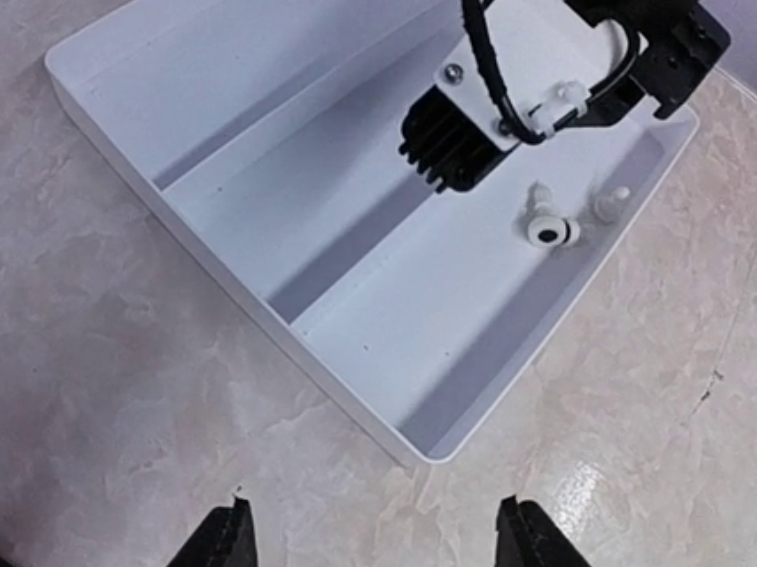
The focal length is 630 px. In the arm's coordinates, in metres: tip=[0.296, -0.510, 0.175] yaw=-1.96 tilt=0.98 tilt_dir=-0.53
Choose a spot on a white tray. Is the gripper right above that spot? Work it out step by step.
White tray: pixel (249, 89)
Spot straight below the gripper: (295, 537)
Error right in the image: about -0.033 m
Error up in the image: about 0.224 m
Image right, in the arm's axes = (cos(yaw), sin(yaw)) = (cos(-1.96), sin(-1.96)) = (-0.379, -0.925)
Image up, in the arm's axes = (-sin(yaw), cos(yaw)) = (0.925, -0.379)
Move = error right * image right + error up * image up = -0.033 * (-0.379, -0.925) + 0.224 * (0.925, -0.379) = (0.220, -0.054) m
Goal = tip + move = (0.296, -0.510) + (0.220, -0.054) = (0.516, -0.564) m
Length of the move = sqrt(0.220^2 + (-0.054)^2) = 0.227 m
Lined up (within 0.02 m)? 0.227 >= 0.02, so no
